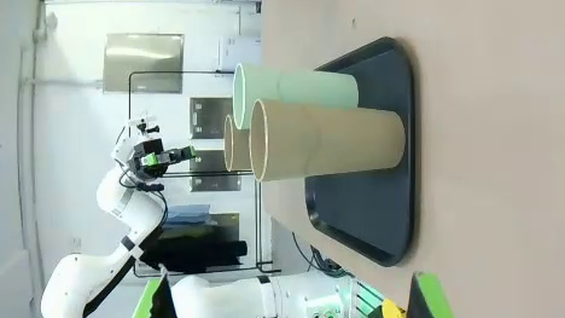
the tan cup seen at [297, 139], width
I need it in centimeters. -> Approximately 6.7 centimeters.
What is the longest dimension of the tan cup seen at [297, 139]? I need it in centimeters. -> Approximately 17.2 centimeters.
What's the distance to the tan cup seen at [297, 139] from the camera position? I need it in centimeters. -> Approximately 42.2 centimeters.
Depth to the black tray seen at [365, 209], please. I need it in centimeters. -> Approximately 55.6 centimeters.
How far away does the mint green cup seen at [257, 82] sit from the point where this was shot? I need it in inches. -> Approximately 20.8 inches.
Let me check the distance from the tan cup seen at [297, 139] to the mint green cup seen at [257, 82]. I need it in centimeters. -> Approximately 13.8 centimeters.
